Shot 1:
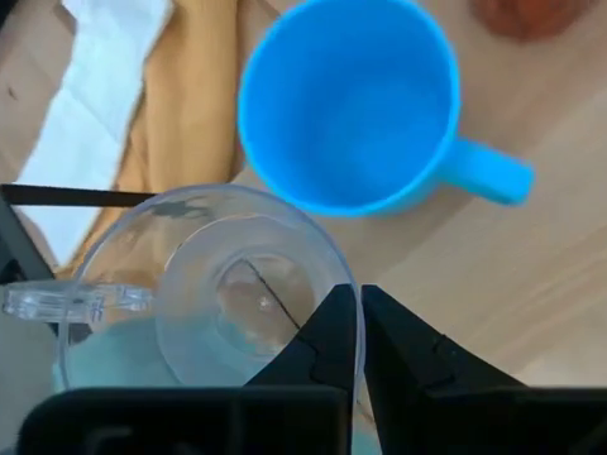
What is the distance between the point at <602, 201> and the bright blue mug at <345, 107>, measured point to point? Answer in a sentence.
The estimated distance from the bright blue mug at <345, 107> to the point at <602, 201> is 145 mm.
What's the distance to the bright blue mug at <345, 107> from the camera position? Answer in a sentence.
From the viewpoint of this photo, the bright blue mug at <345, 107> is 233 mm away.
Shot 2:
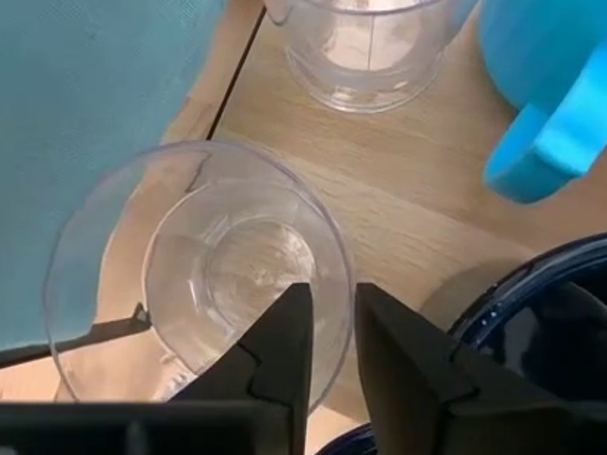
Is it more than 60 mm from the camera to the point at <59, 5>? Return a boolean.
true
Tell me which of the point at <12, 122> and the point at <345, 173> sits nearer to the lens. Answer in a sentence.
Comparing the point at <12, 122> and the point at <345, 173>, the smaller distance from the camera belongs to the point at <12, 122>.
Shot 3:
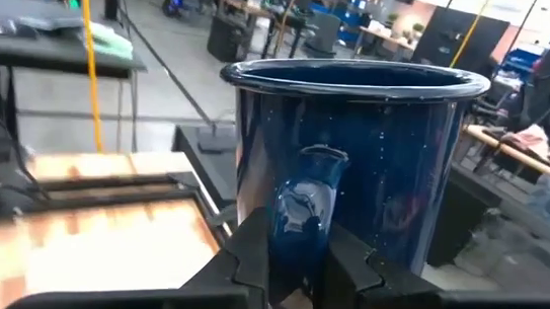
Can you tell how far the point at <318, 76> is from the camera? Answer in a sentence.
The distance between the lens and the point at <318, 76> is 161 mm.
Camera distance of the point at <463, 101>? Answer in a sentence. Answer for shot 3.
From the lens, the point at <463, 101> is about 102 mm away.
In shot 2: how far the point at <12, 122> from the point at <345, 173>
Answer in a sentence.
The point at <12, 122> and the point at <345, 173> sit about 130 mm from each other.
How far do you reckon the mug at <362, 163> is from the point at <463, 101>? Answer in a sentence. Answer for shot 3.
From the mug at <362, 163> to the point at <463, 101> it is 37 mm.
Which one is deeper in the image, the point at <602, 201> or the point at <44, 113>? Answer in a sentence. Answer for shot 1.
Of the point at <44, 113> and the point at <602, 201>, the one sitting further away is the point at <44, 113>.
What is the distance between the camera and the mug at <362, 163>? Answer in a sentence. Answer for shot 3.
From where the picture was taken, the mug at <362, 163> is about 99 mm away.
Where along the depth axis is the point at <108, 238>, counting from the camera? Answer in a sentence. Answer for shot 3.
Seen from the camera, the point at <108, 238> lies at a depth of 543 mm.
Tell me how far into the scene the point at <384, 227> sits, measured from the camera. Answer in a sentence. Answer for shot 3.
The point at <384, 227> sits 107 mm from the camera.
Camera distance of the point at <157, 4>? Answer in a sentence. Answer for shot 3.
The point at <157, 4> has a depth from the camera of 5410 mm.
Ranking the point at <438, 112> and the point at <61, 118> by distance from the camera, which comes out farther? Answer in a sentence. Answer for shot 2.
For the point at <438, 112> versus the point at <61, 118>, the deeper object is the point at <438, 112>.
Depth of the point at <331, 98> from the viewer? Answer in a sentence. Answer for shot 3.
In camera coordinates, the point at <331, 98> has a depth of 91 mm.
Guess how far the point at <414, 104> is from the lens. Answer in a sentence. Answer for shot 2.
From where the picture was taken, the point at <414, 104> is about 193 mm away.
